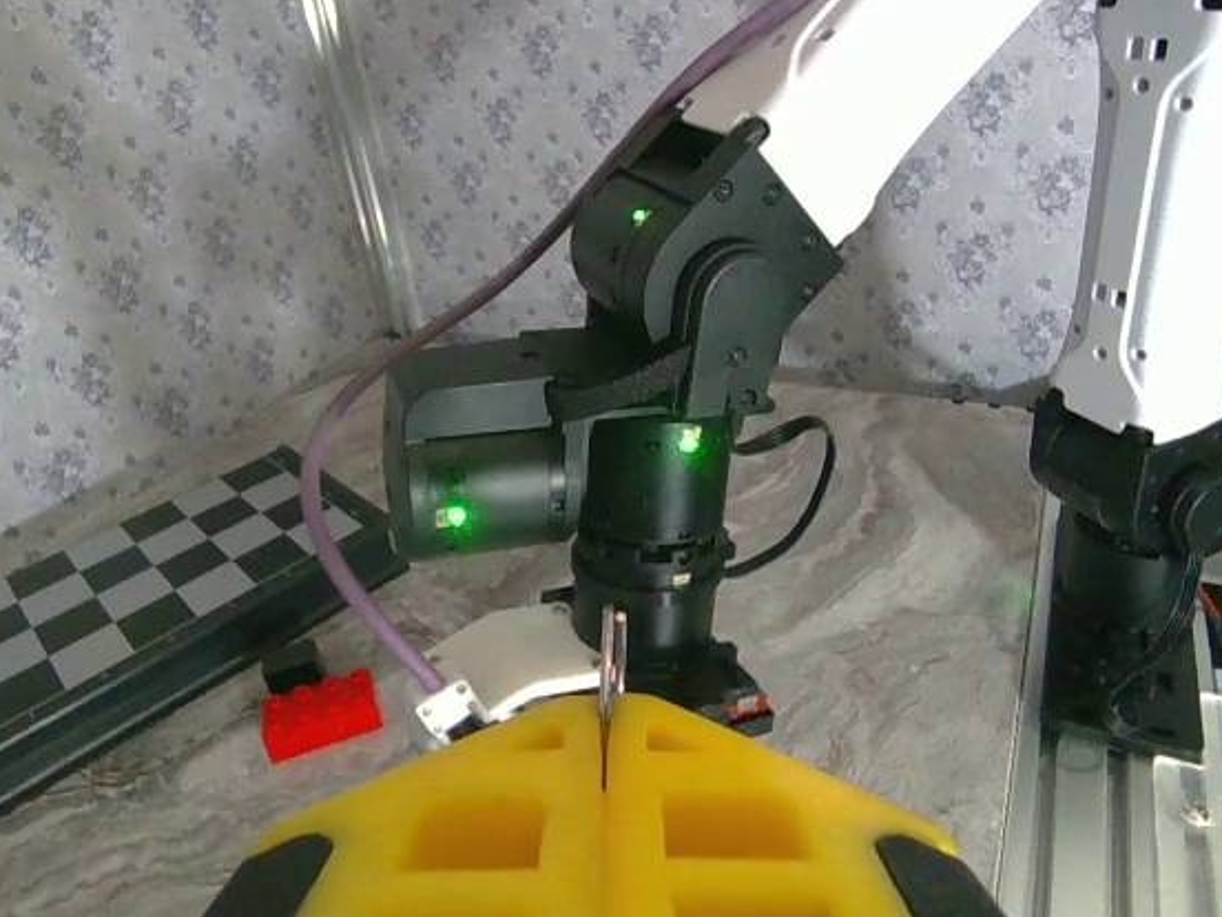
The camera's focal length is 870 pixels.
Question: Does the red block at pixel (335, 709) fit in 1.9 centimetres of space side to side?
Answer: no

